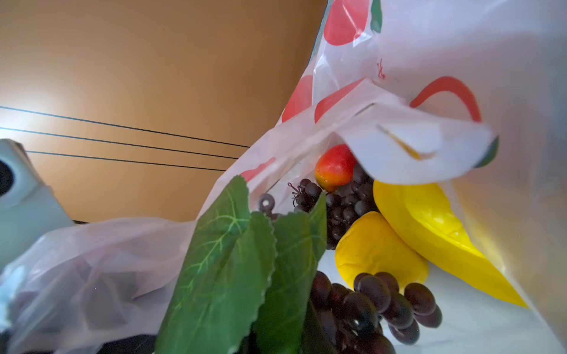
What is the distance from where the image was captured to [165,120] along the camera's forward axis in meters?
0.43

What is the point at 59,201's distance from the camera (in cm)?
42.2

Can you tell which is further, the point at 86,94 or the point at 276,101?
the point at 276,101

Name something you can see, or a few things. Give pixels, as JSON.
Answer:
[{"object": "red-yellow mango", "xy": [334, 168]}]

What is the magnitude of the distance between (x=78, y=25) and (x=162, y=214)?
0.38 meters

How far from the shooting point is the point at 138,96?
0.39m

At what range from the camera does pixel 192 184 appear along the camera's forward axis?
20.44 inches

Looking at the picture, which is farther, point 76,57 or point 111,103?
point 111,103

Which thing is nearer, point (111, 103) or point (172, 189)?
point (111, 103)

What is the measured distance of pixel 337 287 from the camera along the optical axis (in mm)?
97

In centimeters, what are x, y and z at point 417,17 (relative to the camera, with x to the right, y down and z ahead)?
(7.2, -7.4, 10.2)

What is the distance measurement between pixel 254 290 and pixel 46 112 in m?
0.52

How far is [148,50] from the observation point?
1.199 feet

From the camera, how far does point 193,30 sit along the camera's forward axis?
1.238 feet

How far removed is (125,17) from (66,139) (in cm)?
24.1

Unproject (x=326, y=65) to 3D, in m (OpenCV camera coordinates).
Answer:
(0.042, -0.087, 0.172)

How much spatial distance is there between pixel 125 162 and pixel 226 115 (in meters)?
0.24

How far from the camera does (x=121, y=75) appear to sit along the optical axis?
367 millimetres
